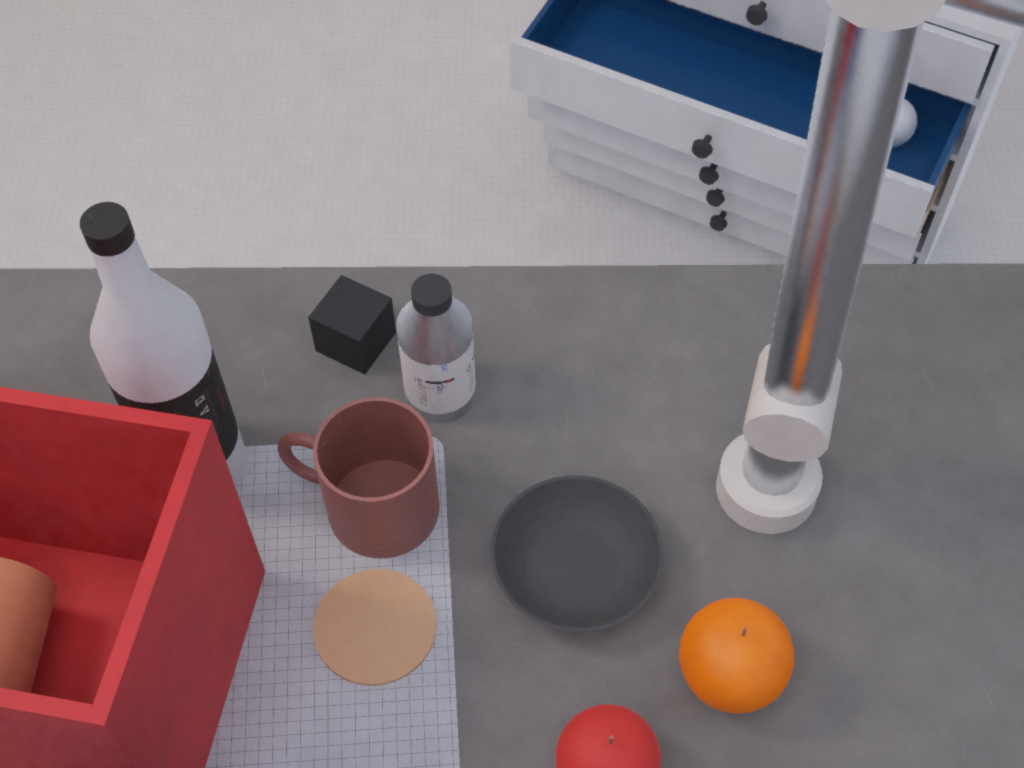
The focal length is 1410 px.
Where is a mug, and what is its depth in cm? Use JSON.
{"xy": [372, 467], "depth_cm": 111.2}
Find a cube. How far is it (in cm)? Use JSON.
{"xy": [352, 324], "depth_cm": 113.3}
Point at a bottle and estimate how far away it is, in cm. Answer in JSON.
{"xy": [153, 335], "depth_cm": 93.0}
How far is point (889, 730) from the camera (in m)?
1.000
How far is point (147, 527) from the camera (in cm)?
101.5
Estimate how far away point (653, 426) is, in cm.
113.7
